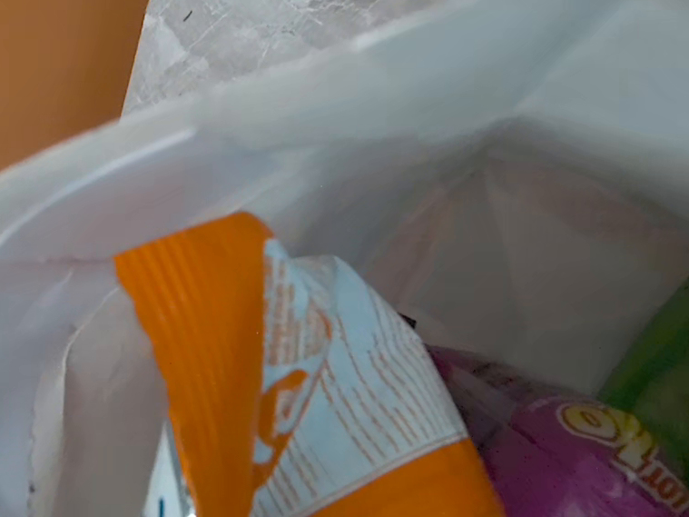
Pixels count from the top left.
pixel (x=7, y=14) depth value: 52.0 cm
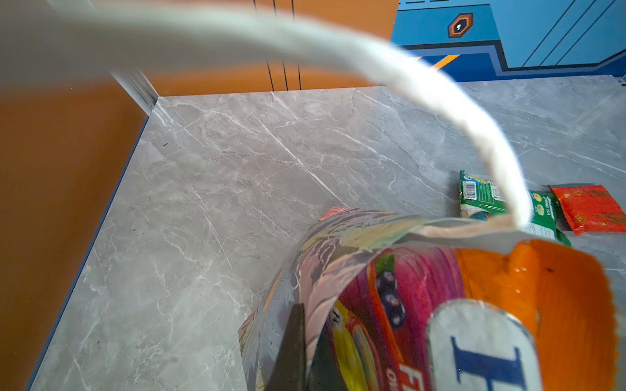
pixel (x=132, y=127) depth value: 55.3 cm
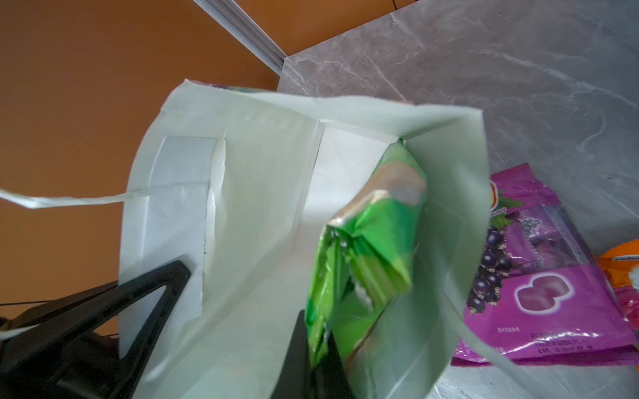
pixel (x=370, y=47) depth value: 45.5 cm
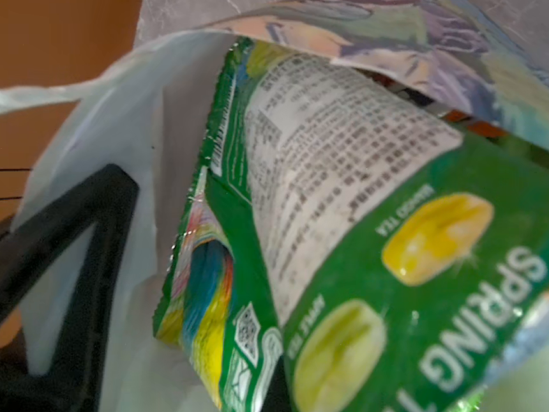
pixel (x=0, y=23) depth value: 49.9 cm
